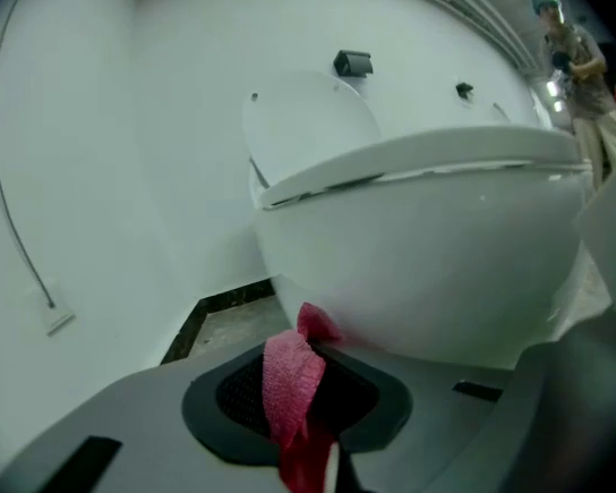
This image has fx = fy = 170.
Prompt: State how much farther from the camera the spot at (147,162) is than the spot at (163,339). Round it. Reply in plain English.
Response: It's 13 cm deeper.

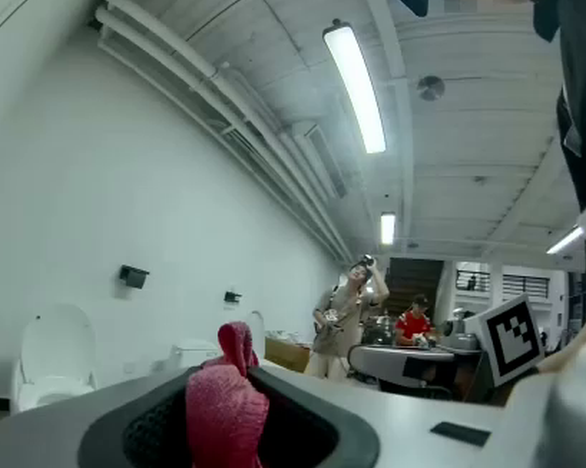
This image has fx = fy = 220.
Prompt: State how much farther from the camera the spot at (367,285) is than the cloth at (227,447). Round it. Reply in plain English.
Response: It's 203 cm deeper.

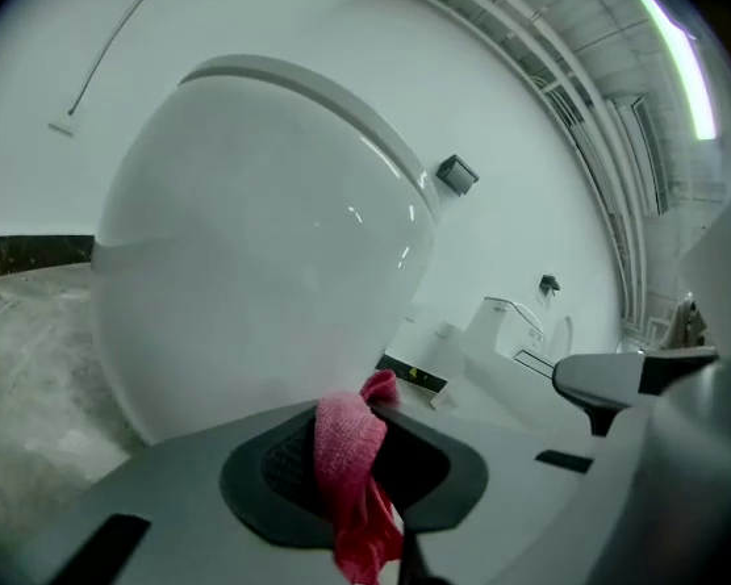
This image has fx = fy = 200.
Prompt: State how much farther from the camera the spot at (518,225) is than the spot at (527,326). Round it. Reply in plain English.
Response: It's 27 cm deeper.

